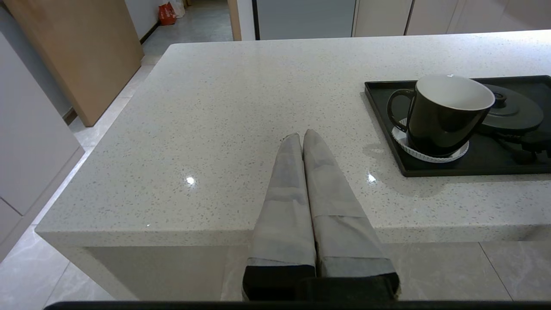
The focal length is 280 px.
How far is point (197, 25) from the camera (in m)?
3.687
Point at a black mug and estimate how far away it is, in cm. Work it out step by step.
Pixel: (452, 100)
Opposite edges: (421, 78), (466, 141)
Size in pixels = √((466 - 421)² + (141 - 78)²) = 77 px
True size ≈ 10.2 cm
Depth = focal length · true size / size in pixels = 280 · 10.2 / 77 = 37.1 cm
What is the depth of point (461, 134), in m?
0.355
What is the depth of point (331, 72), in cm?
62.5
